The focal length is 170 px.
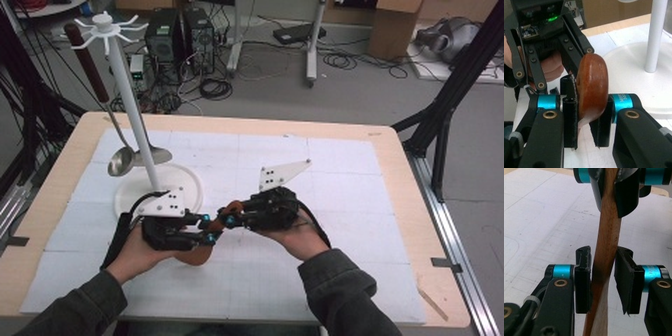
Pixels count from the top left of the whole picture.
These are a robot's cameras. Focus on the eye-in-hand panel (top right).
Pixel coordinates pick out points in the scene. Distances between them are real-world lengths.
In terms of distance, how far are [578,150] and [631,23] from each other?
0.442 m

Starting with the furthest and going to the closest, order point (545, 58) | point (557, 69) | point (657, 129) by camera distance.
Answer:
point (557, 69) > point (545, 58) > point (657, 129)

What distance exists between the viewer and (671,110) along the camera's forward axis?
0.857 ft

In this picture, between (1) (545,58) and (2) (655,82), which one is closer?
(1) (545,58)

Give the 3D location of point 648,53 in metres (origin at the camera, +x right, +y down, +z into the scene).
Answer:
(0.102, -0.053, 0.304)

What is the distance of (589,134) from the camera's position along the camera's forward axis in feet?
0.843

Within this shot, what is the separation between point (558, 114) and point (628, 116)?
3.0 cm

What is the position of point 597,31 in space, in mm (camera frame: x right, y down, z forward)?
(30, -167, 535)

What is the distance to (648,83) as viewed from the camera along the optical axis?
1.007 feet

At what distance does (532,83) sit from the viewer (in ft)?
0.529

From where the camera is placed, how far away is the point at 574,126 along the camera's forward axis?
0.086 meters

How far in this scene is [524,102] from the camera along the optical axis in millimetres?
324

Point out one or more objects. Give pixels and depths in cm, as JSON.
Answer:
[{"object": "wooden spatula", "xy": [591, 90], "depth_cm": 7.9}]

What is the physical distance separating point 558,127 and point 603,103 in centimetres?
2.7

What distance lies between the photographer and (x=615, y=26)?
0.546 m

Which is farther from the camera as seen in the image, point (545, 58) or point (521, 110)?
point (521, 110)

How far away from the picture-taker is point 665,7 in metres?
0.249

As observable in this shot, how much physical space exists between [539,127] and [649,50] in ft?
0.907
